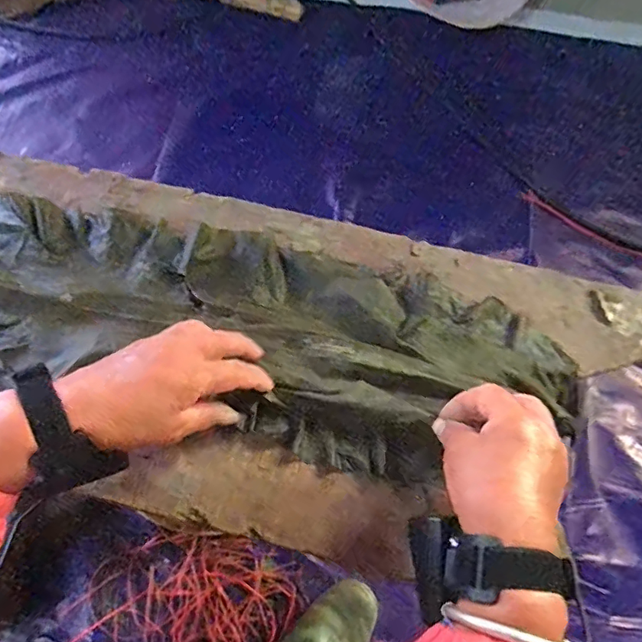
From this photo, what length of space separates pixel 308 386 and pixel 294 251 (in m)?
0.130

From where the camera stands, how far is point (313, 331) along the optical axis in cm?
44.5

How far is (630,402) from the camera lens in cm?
88.7

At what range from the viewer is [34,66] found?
1080mm

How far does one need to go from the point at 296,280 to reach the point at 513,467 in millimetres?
240

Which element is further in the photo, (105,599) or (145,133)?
(145,133)

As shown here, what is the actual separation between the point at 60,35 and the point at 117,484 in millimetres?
1098

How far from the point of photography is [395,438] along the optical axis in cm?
39.1

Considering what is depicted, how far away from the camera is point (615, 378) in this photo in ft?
2.953

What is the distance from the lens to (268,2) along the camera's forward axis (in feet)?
3.840

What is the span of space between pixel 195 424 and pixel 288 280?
6.51 inches

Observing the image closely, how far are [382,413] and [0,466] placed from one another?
265 mm

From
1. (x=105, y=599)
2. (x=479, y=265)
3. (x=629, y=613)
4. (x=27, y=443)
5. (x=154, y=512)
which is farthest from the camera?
(x=629, y=613)

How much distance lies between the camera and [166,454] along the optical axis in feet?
1.237

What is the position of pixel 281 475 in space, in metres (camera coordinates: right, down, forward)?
(-0.033, 0.124, 0.385)

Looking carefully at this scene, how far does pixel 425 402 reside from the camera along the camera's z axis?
0.418 metres

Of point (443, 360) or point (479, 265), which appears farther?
point (479, 265)

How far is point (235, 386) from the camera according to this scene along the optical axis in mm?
363

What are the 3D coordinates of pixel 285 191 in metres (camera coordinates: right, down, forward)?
(-0.091, -0.287, 1.215)

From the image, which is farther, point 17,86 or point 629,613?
point 17,86

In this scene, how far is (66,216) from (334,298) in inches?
10.08

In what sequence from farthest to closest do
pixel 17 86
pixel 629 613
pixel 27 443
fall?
1. pixel 17 86
2. pixel 629 613
3. pixel 27 443

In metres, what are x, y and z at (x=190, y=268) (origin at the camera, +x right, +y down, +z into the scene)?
(-0.116, -0.043, 0.443)
